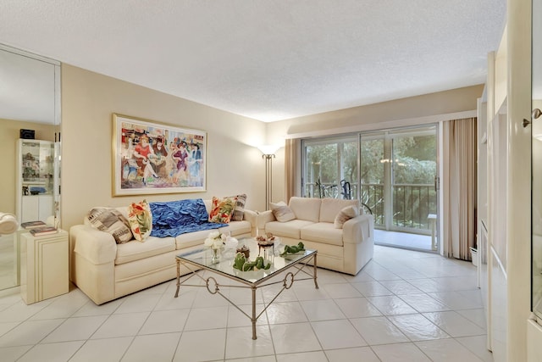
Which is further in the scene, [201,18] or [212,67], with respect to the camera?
[212,67]

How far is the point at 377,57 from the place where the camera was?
2471 millimetres

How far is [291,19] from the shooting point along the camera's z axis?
1.88 metres

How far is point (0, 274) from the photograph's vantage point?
7.86 feet

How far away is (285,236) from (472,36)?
9.59 feet

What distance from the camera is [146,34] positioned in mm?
2072

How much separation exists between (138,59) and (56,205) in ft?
5.90

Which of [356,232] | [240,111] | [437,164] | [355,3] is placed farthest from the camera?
[240,111]

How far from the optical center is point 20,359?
1.53m

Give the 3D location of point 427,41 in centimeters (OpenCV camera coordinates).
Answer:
(143, -128, 219)

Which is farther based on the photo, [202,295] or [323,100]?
[323,100]

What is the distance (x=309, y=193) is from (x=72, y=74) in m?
4.13

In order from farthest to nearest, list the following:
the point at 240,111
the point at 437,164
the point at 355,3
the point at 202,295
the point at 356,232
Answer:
the point at 240,111
the point at 437,164
the point at 356,232
the point at 202,295
the point at 355,3

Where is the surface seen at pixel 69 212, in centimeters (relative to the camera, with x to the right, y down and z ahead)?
(-223, 35, 264)

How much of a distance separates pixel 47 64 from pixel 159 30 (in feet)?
4.77

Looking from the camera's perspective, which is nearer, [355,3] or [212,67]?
[355,3]

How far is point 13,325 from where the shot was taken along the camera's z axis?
1892 mm

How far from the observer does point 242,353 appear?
1.58m

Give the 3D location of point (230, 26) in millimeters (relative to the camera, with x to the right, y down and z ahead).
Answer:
(-334, -1281, 1981)

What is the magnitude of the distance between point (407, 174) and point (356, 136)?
109cm

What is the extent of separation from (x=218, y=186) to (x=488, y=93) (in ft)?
12.1

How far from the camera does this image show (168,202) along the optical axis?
3.47 metres

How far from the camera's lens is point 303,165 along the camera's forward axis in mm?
5023
